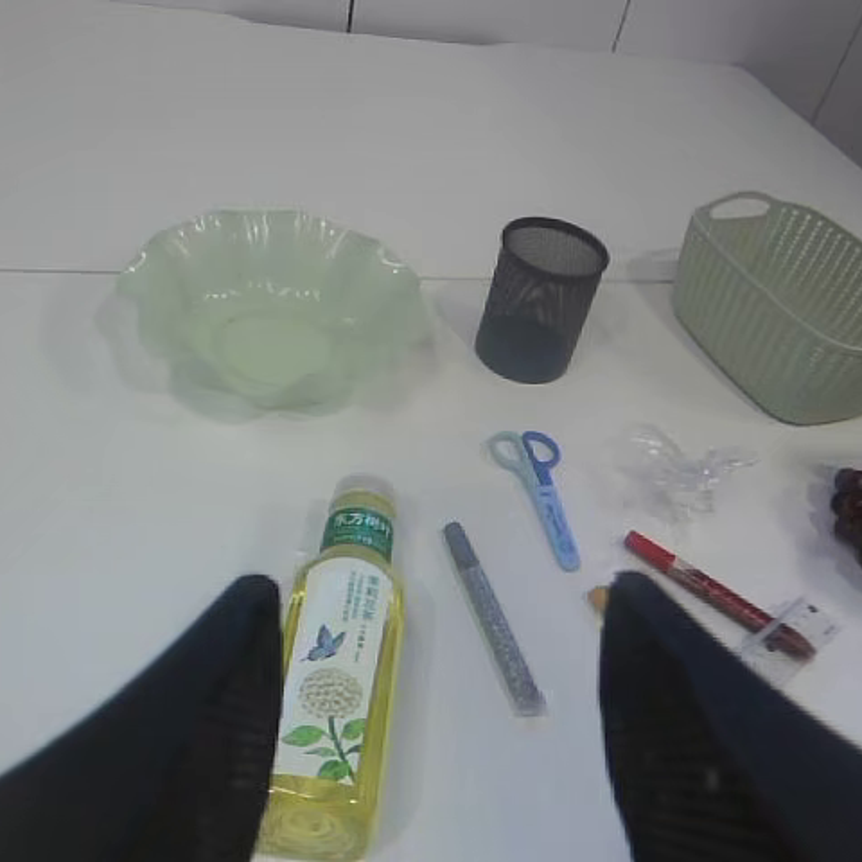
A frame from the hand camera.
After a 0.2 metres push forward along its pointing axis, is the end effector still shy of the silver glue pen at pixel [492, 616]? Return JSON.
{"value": true}

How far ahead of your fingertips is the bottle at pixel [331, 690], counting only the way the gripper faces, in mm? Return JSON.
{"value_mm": 229}

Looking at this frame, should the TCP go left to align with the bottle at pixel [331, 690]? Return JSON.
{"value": true}

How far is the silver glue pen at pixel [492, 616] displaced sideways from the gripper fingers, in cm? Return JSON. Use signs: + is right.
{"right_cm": 3.4}

